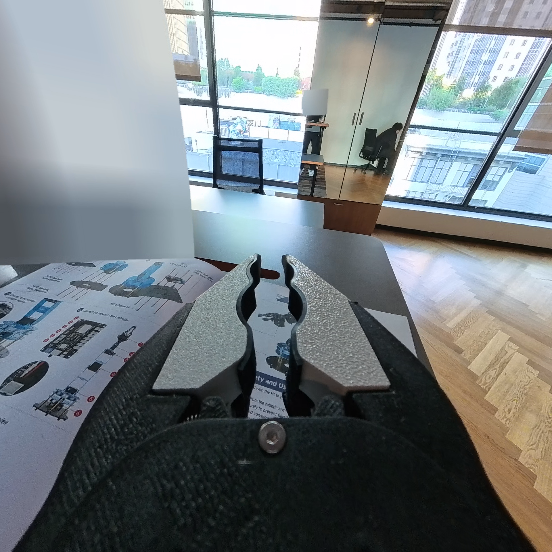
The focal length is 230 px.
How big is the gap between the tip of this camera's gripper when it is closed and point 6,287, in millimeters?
294

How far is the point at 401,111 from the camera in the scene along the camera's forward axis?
6.868ft

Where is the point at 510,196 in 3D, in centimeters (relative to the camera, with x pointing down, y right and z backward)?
(-99.3, 292.8, -289.3)

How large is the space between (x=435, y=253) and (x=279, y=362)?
3.10 meters

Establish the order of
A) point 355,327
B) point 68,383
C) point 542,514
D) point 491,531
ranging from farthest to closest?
point 542,514 → point 68,383 → point 355,327 → point 491,531

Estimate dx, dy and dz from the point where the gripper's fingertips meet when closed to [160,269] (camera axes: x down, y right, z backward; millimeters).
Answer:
(6, -130, -111)

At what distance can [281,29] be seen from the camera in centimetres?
241.1

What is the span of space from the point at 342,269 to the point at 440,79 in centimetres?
328.1

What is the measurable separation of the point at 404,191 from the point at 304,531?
3.67 metres

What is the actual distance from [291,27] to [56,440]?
349.5 centimetres

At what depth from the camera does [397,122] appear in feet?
7.05

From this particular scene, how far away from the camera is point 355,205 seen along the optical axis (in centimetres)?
263.5

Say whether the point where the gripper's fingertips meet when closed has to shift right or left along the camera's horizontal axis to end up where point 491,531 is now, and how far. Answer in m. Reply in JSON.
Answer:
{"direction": "right", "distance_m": 0.039}

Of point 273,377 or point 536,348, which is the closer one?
point 273,377

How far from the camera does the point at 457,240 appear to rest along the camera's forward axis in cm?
300.2

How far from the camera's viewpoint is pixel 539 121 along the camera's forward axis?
2.31 m

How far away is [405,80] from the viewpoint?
197.6 cm

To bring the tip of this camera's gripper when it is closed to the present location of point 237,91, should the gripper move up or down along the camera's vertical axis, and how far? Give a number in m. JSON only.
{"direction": "up", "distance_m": 2.202}

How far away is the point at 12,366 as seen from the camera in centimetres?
16.7

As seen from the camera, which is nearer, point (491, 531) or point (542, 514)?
point (491, 531)

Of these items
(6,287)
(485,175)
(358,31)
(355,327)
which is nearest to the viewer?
(355,327)

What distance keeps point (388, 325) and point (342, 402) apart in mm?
206

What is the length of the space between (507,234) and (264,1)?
3.76 metres

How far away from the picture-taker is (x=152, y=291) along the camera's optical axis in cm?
23.4

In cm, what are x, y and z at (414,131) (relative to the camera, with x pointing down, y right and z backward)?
(-167.7, 160.1, -268.3)

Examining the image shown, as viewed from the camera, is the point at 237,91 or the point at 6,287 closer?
the point at 6,287

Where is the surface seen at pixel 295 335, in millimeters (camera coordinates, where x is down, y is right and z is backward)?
(21, 7, -80)
